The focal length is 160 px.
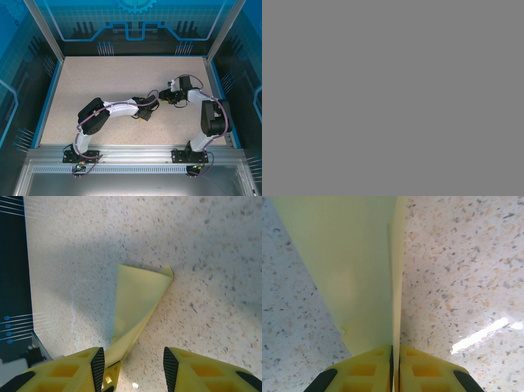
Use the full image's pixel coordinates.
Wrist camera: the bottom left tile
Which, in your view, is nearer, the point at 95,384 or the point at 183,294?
the point at 95,384

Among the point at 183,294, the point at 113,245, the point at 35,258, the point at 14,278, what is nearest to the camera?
the point at 183,294

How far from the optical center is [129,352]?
0.690 feet

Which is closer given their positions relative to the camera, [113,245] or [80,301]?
[113,245]

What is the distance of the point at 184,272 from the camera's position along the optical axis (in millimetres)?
141

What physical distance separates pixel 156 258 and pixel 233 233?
0.069 m

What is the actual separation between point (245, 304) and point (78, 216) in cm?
28.4

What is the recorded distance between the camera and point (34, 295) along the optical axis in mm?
631

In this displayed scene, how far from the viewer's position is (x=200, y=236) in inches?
5.01

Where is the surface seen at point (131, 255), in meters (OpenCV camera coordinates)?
(0.000, -0.047, 0.190)

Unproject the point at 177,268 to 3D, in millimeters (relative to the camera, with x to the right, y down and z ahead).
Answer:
(42, -25, 146)

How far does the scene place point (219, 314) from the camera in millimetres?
123

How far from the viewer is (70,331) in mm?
366

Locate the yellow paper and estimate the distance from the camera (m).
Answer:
(138, 298), 0.184 m

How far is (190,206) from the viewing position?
13.1cm

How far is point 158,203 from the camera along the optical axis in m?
0.154

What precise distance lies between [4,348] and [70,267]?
2.097ft

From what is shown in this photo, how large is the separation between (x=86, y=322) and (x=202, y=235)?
24.4 cm
